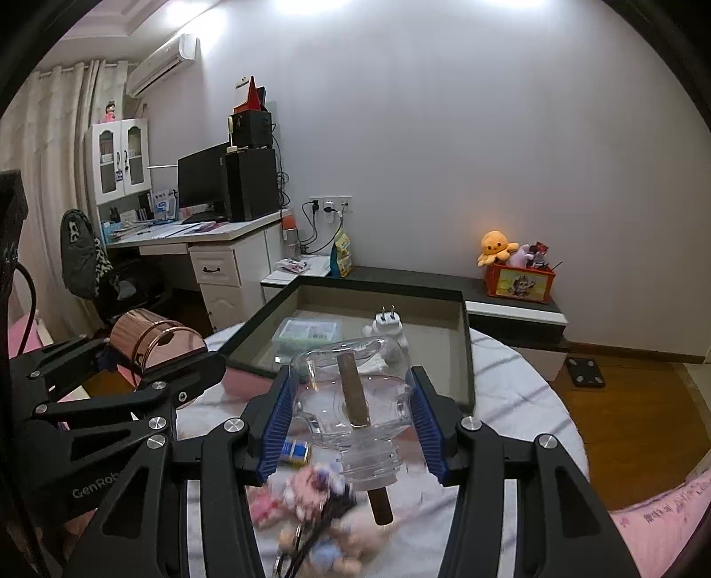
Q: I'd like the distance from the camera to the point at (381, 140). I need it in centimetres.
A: 113.9 centimetres.
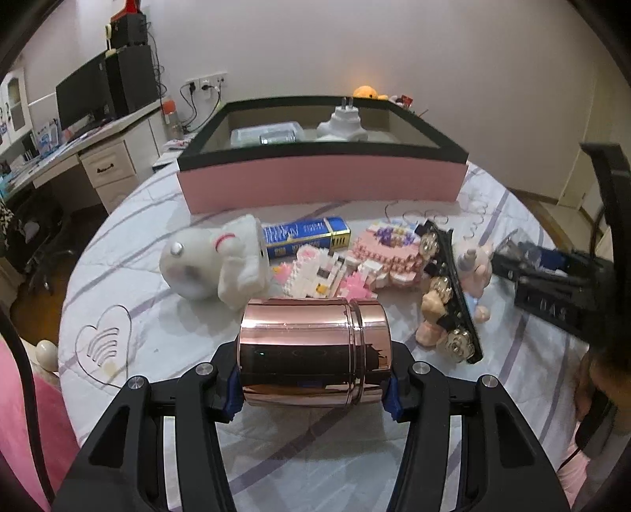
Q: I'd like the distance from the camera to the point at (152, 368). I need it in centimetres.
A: 10.7 centimetres.
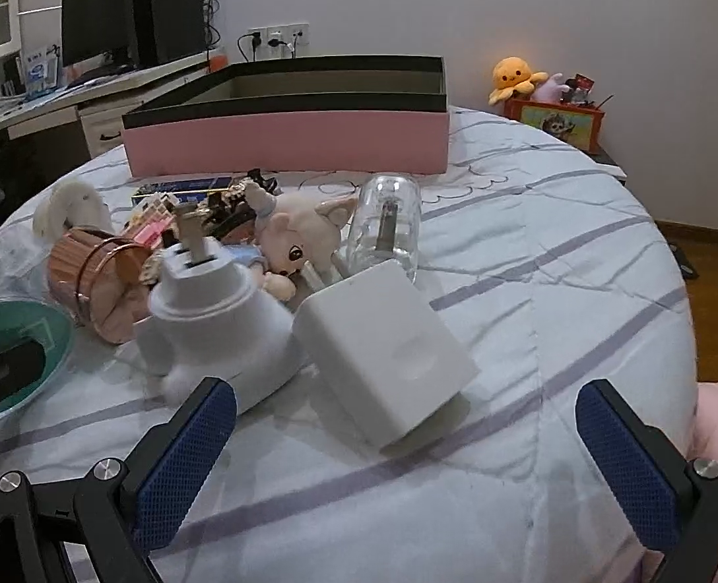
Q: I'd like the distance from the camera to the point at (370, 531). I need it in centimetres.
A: 9.4 centimetres.
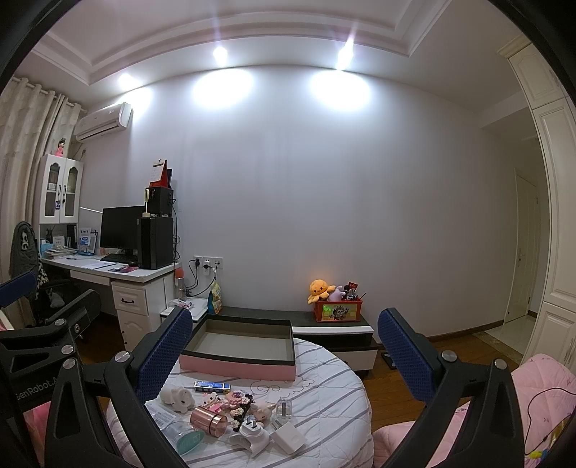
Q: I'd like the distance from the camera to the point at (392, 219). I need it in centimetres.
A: 159.7 centimetres.
